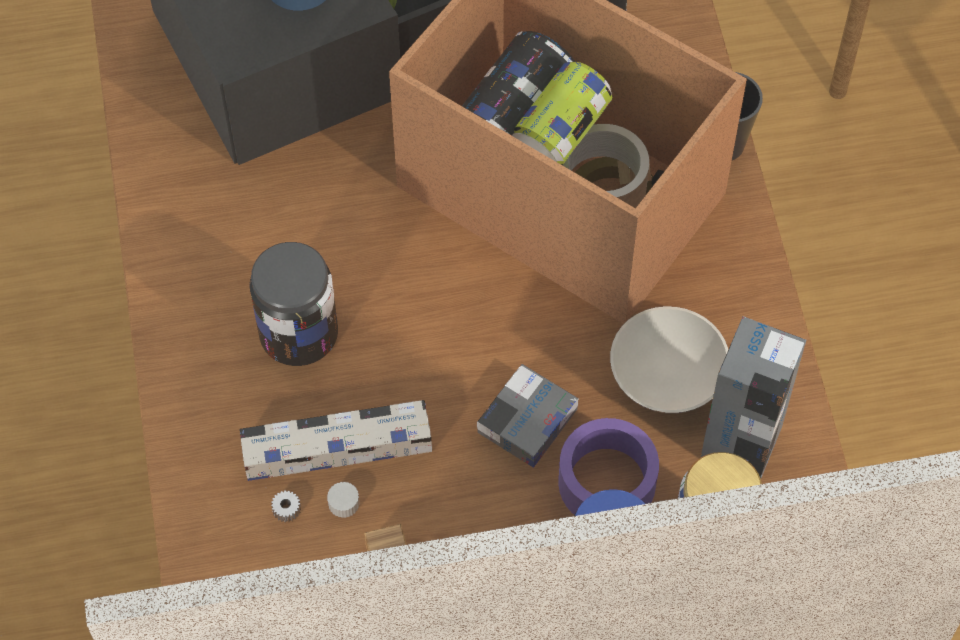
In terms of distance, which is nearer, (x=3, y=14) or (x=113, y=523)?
(x=113, y=523)

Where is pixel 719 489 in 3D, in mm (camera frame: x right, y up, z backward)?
(228, -161, -2055)

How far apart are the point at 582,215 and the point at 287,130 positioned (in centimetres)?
39.4

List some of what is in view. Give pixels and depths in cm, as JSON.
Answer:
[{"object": "gear", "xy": [283, 501], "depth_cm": 218.7}, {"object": "jar", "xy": [294, 304], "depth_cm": 216.0}]

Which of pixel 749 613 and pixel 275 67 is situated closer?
pixel 749 613

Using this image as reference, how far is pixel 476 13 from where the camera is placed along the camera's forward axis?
2.282m

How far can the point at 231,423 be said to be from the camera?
223.9 centimetres

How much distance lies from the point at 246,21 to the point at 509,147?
345 millimetres

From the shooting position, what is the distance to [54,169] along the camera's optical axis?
10.948 ft

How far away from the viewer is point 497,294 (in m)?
2.311

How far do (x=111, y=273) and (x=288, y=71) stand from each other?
3.419 ft

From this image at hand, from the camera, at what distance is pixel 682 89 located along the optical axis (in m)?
2.249

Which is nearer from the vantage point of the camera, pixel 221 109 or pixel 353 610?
pixel 353 610

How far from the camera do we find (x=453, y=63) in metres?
2.302

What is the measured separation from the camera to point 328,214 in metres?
2.359

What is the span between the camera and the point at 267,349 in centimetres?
225.9

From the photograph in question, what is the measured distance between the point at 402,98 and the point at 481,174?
113 millimetres

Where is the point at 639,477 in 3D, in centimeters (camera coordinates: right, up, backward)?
(16.3, -16.1, -220.9)
